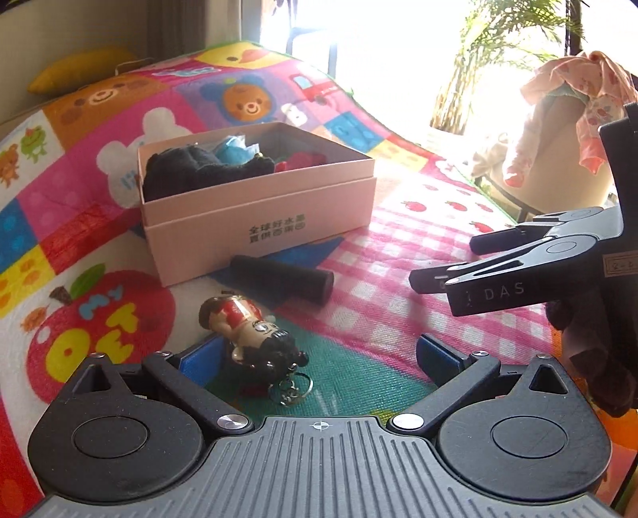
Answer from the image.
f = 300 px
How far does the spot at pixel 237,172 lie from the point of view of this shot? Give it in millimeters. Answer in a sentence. The range from the camera to the spot at pixel 237,172 is 194 mm.
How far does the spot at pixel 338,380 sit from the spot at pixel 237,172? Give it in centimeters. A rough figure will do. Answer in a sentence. The Euclidean distance from the spot at pixel 237,172 to the spot at pixel 338,380 measures 15 cm.
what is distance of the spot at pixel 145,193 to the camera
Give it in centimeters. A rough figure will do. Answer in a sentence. The spot at pixel 145,193 lies at roughly 20 cm from the camera.
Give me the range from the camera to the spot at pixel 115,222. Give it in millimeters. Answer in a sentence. The distance from the camera to the spot at pixel 115,222 is 281 mm.
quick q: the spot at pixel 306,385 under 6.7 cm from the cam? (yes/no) no
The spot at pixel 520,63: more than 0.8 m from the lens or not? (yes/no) yes
